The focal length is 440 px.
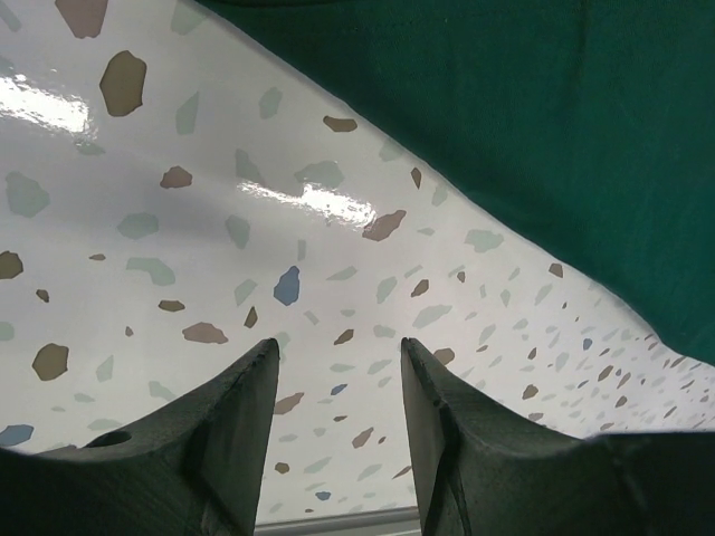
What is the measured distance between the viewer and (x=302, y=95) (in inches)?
6.20

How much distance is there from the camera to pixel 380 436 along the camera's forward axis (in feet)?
0.986

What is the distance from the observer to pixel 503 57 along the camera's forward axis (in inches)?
6.96

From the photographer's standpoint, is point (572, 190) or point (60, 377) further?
point (572, 190)

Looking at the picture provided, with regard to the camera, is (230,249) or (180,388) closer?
(230,249)

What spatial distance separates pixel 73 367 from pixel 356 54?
173mm

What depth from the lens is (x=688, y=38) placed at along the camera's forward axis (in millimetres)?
207

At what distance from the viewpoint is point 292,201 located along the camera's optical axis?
0.179 m

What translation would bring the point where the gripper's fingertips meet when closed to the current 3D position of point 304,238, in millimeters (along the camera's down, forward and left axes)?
(-39, 43, 18)

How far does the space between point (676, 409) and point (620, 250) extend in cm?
34.8

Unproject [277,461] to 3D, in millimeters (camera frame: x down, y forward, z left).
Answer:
(120, 274, 55)

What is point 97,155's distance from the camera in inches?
5.68

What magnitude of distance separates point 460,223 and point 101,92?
0.524 feet

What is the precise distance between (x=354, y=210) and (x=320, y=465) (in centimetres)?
18.8

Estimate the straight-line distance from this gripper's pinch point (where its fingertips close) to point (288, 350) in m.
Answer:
0.084

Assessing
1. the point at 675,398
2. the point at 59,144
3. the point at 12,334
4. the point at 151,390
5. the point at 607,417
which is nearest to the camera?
the point at 59,144

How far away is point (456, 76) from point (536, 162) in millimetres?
67

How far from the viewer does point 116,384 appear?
0.196 meters

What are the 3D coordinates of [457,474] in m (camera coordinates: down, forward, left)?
(0.033, 0.070, -0.015)

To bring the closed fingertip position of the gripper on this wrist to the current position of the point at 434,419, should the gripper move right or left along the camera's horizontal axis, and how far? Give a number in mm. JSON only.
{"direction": "right", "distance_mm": 22}

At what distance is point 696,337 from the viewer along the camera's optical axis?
1.325 ft

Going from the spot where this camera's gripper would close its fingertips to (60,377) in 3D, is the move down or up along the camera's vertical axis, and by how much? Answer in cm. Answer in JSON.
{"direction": "down", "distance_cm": 2.1}

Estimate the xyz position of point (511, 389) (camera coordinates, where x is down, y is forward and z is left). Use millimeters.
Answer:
(90, 333, -112)

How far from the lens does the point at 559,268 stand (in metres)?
0.272

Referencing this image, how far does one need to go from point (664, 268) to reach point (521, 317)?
0.403ft

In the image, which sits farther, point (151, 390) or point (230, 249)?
point (151, 390)

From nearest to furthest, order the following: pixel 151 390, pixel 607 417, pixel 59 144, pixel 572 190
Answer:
1. pixel 59 144
2. pixel 151 390
3. pixel 572 190
4. pixel 607 417
